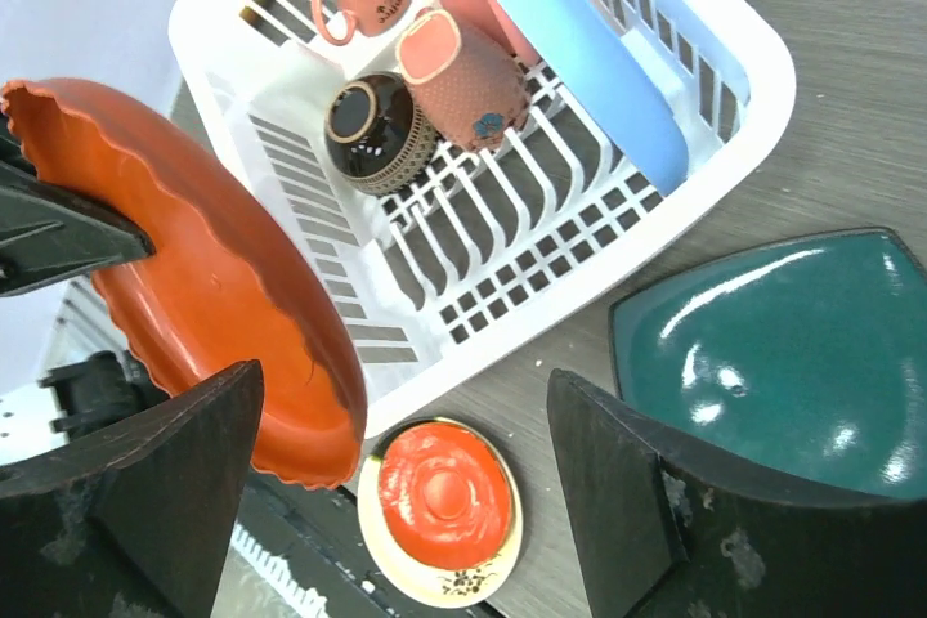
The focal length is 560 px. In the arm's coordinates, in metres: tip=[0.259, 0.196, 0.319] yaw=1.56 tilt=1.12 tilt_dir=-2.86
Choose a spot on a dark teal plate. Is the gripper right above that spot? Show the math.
Dark teal plate: pixel (786, 344)
Going straight down, the gripper lands at: (618, 391)
Gap right in the image ≈ 0.103 m
Gap up in the image ≈ 0.028 m
Image right, in the arm's axes = (cos(yaw), sin(yaw)) = (cos(1.56), sin(1.56)) = (0.011, 1.000)
Image up, in the arm's axes = (-sin(yaw), cos(yaw)) = (-1.000, 0.011)
Move = gap right * image right + gap up * image up = 0.103 * (0.011, 1.000) + 0.028 * (-1.000, 0.011) = (-0.027, 0.103) m
New position = tip + move = (0.259, 0.196) + (-0.027, 0.103) = (0.232, 0.299) m
Length of the move = sqrt((-0.027)^2 + 0.103^2) = 0.106 m
Lined up (within 0.02 m)? 0.106 >= 0.02, so no
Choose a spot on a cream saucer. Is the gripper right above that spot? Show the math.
Cream saucer: pixel (442, 589)
Going straight down, the gripper lands at: (618, 391)
Gap right in the image ≈ -0.146 m
Gap up in the image ≈ -0.158 m
Image right, in the arm's axes = (cos(yaw), sin(yaw)) = (cos(1.56), sin(1.56)) = (0.011, 1.000)
Image up, in the arm's axes = (-sin(yaw), cos(yaw)) = (-1.000, 0.011)
Move = gap right * image right + gap up * image up = -0.146 * (0.011, 1.000) + (-0.158) * (-1.000, 0.011) = (0.156, -0.148) m
New position = tip + move = (0.259, 0.196) + (0.156, -0.148) = (0.415, 0.048) m
Length of the move = sqrt(0.156^2 + (-0.148)^2) = 0.215 m
Lined up (within 0.02 m)? 0.215 >= 0.02, so no
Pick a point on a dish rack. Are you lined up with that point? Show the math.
Dish rack: pixel (456, 263)
Going straight down, the gripper lands at: (618, 391)
Gap right in the image ≈ -0.133 m
Gap up in the image ≈ 0.113 m
Image right, in the arm's axes = (cos(yaw), sin(yaw)) = (cos(1.56), sin(1.56)) = (0.011, 1.000)
Image up, in the arm's axes = (-sin(yaw), cos(yaw)) = (-1.000, 0.011)
Move = gap right * image right + gap up * image up = -0.133 * (0.011, 1.000) + 0.113 * (-1.000, 0.011) = (-0.114, -0.132) m
New position = tip + move = (0.259, 0.196) + (-0.114, -0.132) = (0.145, 0.064) m
Length of the move = sqrt((-0.114)^2 + (-0.132)^2) = 0.174 m
Lined up (within 0.02 m)? 0.174 >= 0.02, so no
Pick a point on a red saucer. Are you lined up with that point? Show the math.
Red saucer: pixel (444, 495)
Going straight down, the gripper lands at: (618, 391)
Gap right in the image ≈ -0.141 m
Gap up in the image ≈ -0.083 m
Image right, in the arm's axes = (cos(yaw), sin(yaw)) = (cos(1.56), sin(1.56)) = (0.011, 1.000)
Image up, in the arm's axes = (-sin(yaw), cos(yaw)) = (-1.000, 0.011)
Move = gap right * image right + gap up * image up = -0.141 * (0.011, 1.000) + (-0.083) * (-1.000, 0.011) = (0.081, -0.142) m
New position = tip + move = (0.259, 0.196) + (0.081, -0.142) = (0.340, 0.054) m
Length of the move = sqrt(0.081^2 + (-0.142)^2) = 0.163 m
Lined up (within 0.02 m)? 0.163 >= 0.02, so no
